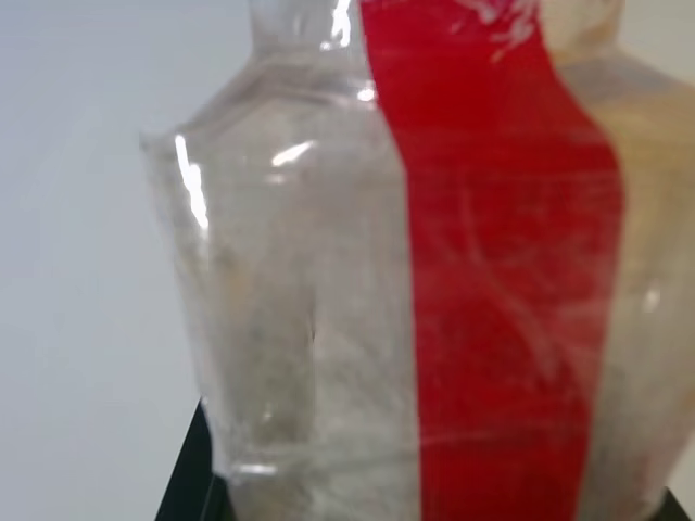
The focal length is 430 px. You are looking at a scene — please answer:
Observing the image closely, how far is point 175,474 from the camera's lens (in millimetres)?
60

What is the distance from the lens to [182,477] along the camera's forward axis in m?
0.060
